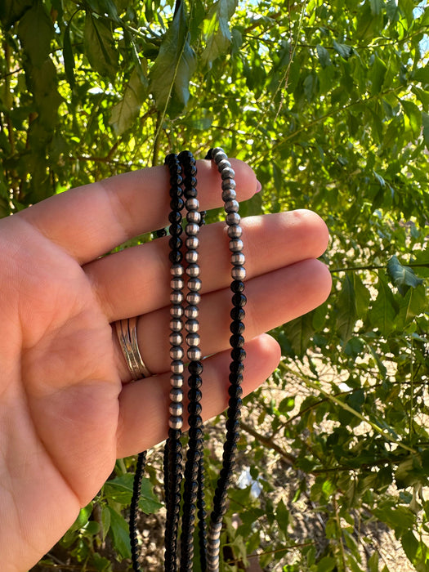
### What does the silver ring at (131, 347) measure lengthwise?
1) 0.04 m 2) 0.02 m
2

